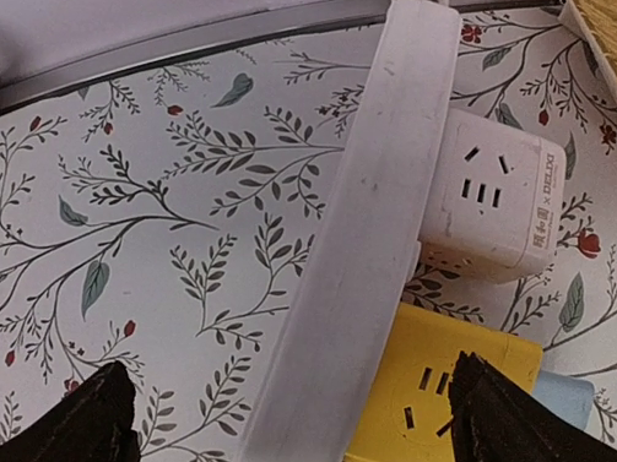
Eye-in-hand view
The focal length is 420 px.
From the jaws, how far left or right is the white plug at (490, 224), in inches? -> 2.9 inches right, more or less.
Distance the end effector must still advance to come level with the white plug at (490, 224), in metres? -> Something like 0.055 metres.
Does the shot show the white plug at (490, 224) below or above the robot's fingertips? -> The white plug at (490, 224) appears above the robot's fingertips in the shot.
